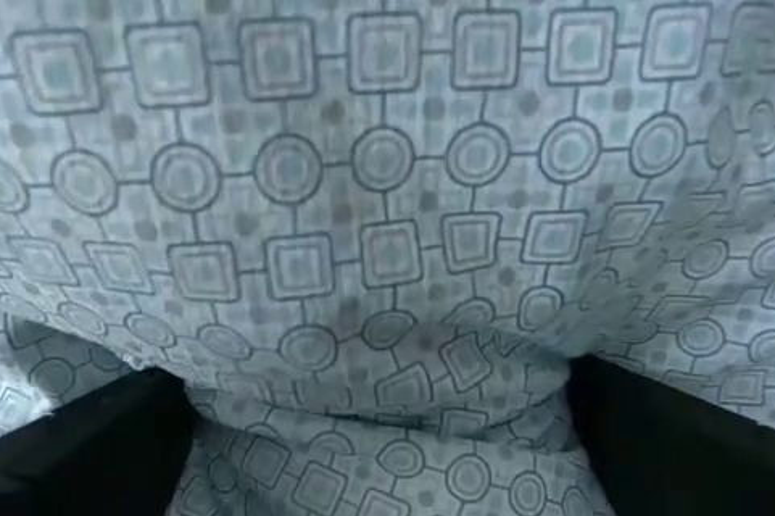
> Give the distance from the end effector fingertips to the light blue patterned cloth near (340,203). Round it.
0.05 m
